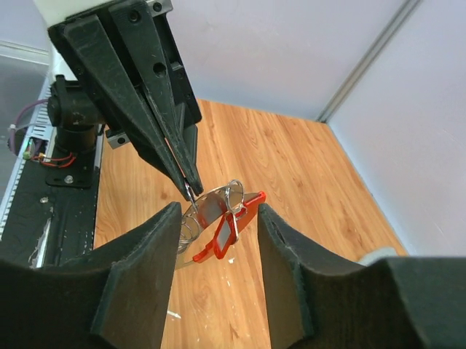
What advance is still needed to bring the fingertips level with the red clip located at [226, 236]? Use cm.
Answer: 0.8 cm
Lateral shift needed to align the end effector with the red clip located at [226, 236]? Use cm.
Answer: Right: 0.3 cm
